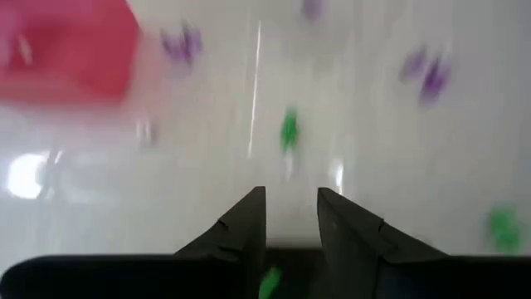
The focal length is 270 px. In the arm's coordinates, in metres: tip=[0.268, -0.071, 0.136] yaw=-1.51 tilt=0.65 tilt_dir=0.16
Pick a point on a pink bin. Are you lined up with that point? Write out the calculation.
Pink bin: at (69, 38)
Where the gripper would land, going straight down: (292, 218)
Offset right in the image ≈ -0.259 m
Offset up in the image ≈ 0.210 m
Image right, in the arm's axes = (cos(yaw), sin(yaw)) = (cos(-1.51), sin(-1.51)) = (0.061, -0.998)
Image up, in the arm's axes = (-sin(yaw), cos(yaw)) = (0.998, 0.061)
Move = offset right × image right + offset up × image up = -0.259 × (0.061, -0.998) + 0.210 × (0.998, 0.061) = (0.194, 0.271) m
New position = tip + move = (0.268, -0.071) + (0.194, 0.271) = (0.462, 0.200) m
Length of the move = √(0.194² + 0.271²) = 0.333 m
Lined up (within 0.02 m)? 0.333 ≥ 0.02, so no
